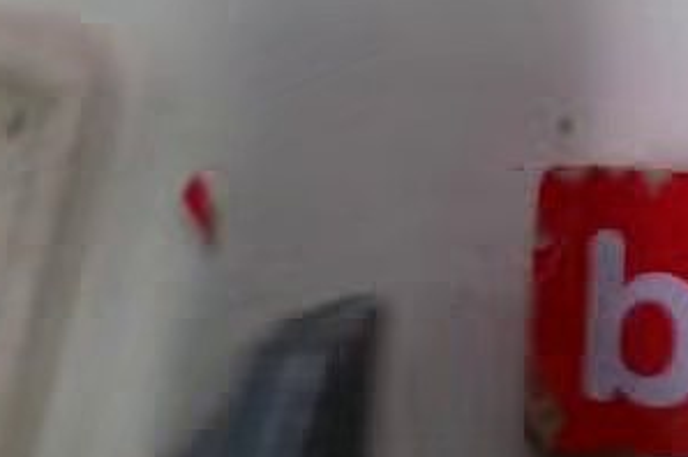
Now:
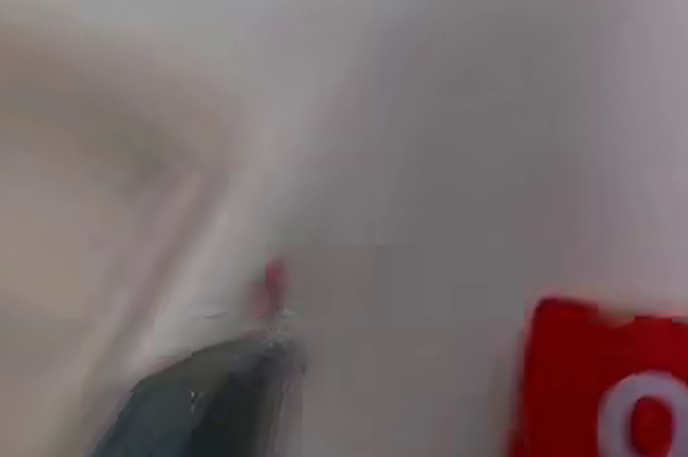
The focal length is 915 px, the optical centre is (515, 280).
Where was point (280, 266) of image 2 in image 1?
[200, 186]
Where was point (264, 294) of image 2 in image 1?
[193, 223]
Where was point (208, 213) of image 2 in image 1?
[98, 155]
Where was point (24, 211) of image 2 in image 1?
out of view
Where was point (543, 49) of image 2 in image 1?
out of view
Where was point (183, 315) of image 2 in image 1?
[103, 280]
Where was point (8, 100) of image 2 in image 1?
out of view
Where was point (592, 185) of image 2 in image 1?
out of view
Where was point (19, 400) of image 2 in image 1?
out of view
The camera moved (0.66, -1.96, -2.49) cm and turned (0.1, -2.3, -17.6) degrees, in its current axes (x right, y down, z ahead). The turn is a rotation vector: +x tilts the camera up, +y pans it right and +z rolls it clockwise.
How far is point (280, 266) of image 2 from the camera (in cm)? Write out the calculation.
Match in image 1: (200, 186)
Lens distortion: small
Corrected for the turn = (200, 186) rotated by (-0.1, 2.3, 17.6) degrees = (282, 105)
Parallax in y = 105 - 266 = -161 px
Pixels from centre = 105 - 280 = -175 px
Depth = (focal length * move down - pixels from centre * move ahead) / parallax = (915 * (-1.96) - (-175) * (-2.49)) / (-161) = (-1793.4 - 435.75) / (-161) = -2229.15 / (-161) = 13.8 cm
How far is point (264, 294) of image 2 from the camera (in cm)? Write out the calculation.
Match in image 1: (193, 223)
Lens distortion: small
Corrected for the turn = (193, 223) rotated by (-0.1, 2.3, 17.6) degrees = (265, 137)
Parallax in y = 137 - 294 = -157 px
Pixels from centre = 137 - 280 = -143 px
Depth = (focal length * move down - pixels from centre * move ahead) / parallax = (915 * (-1.96) - (-143) * (-2.49)) / (-157) = (-1793.4 - 356.07) / (-157) = -2149.47 / (-157) = 13.7 cm
